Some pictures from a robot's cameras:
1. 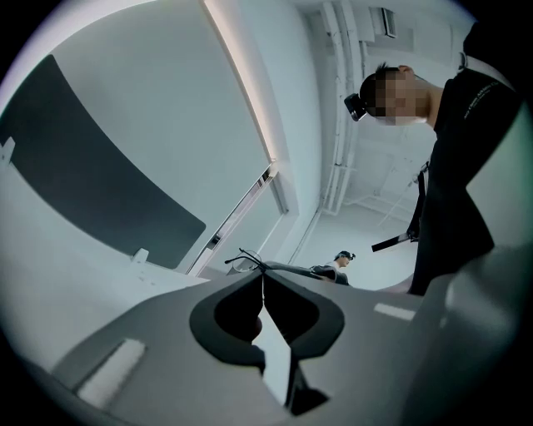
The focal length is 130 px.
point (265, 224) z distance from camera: 145 cm
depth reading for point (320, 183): 216 cm
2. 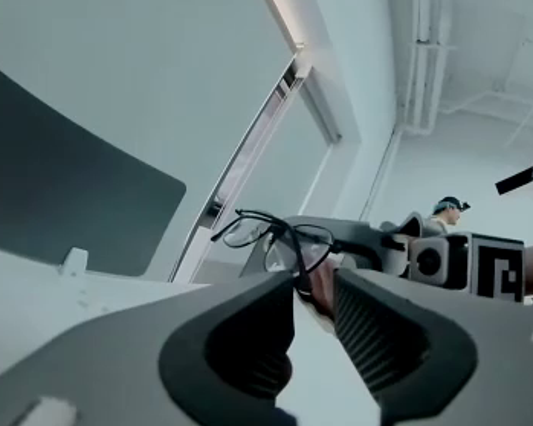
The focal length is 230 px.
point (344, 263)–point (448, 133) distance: 294 cm
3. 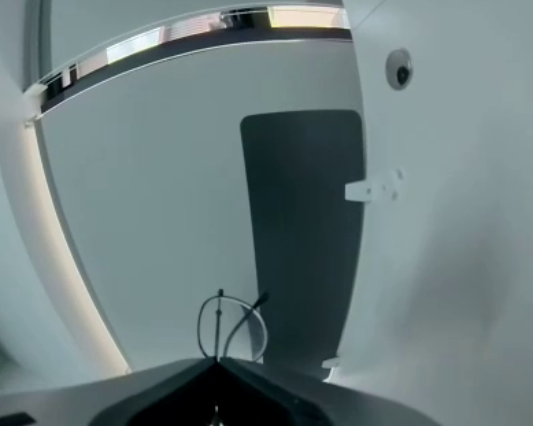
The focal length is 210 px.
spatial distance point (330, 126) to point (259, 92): 26 cm
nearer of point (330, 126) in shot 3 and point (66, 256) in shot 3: Point (330, 126) in shot 3
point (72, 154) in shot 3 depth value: 51 cm
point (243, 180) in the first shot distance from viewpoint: 86 cm
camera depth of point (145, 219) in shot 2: 49 cm
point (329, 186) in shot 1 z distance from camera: 219 cm
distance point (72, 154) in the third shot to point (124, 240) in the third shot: 35 cm
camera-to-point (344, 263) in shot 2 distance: 18 cm
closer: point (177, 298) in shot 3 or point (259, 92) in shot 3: Point (259, 92) in shot 3
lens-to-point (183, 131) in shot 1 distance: 44 cm
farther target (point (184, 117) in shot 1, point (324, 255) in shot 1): Point (324, 255) in shot 1
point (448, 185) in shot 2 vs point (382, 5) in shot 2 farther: Point (448, 185) in shot 2
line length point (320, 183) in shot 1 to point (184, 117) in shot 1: 222 cm
